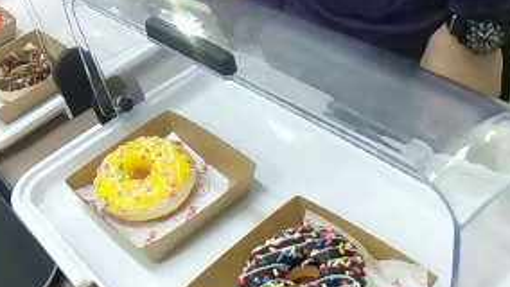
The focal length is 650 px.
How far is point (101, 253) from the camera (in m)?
0.587
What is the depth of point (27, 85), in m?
0.757
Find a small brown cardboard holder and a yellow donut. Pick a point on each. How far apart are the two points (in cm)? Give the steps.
Small brown cardboard holder: at (164, 235), depth: about 53.7 cm
Yellow donut: at (144, 182), depth: about 56.4 cm
Difference across the image: about 4.9 cm
Depth difference = 56.4 - 53.7 = 2.7 cm
Straight-line distance = sqrt(difference across the image^2 + depth difference^2) = sqrt(4.9^2 + 2.7^2) = 5.6 cm
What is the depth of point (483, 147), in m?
0.331
